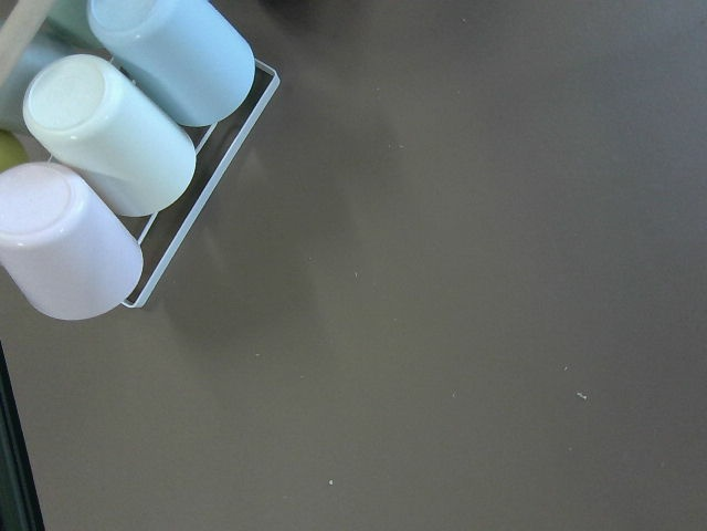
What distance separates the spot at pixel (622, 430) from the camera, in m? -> about 0.393 m
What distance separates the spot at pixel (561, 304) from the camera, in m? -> about 0.402 m
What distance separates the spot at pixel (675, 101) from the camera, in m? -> about 0.408 m
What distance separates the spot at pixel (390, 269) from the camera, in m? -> about 0.411 m
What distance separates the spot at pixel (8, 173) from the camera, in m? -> about 0.276 m
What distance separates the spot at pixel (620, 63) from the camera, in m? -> about 0.413 m
